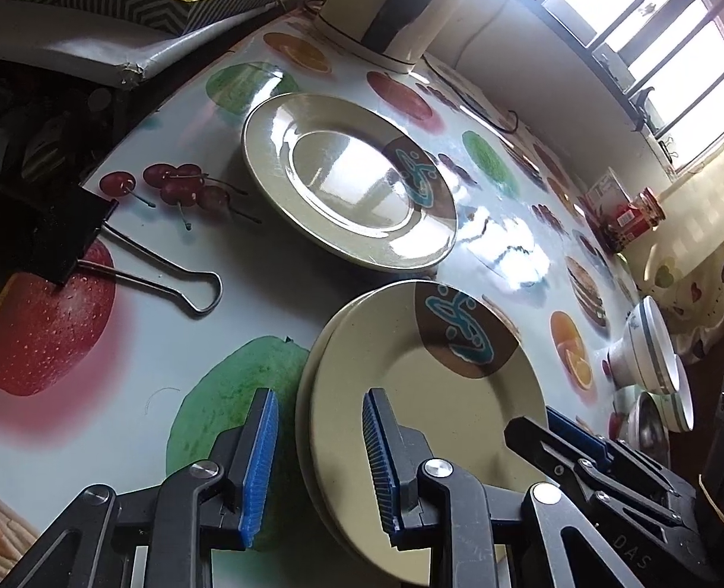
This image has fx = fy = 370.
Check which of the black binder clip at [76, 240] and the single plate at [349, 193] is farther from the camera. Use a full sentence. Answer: Checking the black binder clip at [76, 240] against the single plate at [349, 193], the farther from the camera turns out to be the single plate.
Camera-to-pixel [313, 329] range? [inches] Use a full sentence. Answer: Pixel [313, 329] lies at roughly 7 inches from the camera.
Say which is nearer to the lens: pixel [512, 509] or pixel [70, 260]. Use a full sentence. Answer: Of pixel [512, 509] and pixel [70, 260], the camera is closer to pixel [512, 509].
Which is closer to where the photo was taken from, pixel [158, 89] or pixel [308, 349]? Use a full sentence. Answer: Checking pixel [158, 89] against pixel [308, 349], the one with less depth is pixel [308, 349].
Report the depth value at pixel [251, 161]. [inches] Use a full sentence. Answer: From the viewpoint of this photo, pixel [251, 161] is 7 inches away.
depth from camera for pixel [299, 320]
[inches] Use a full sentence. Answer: The distance from the camera to pixel [299, 320] is 7 inches.
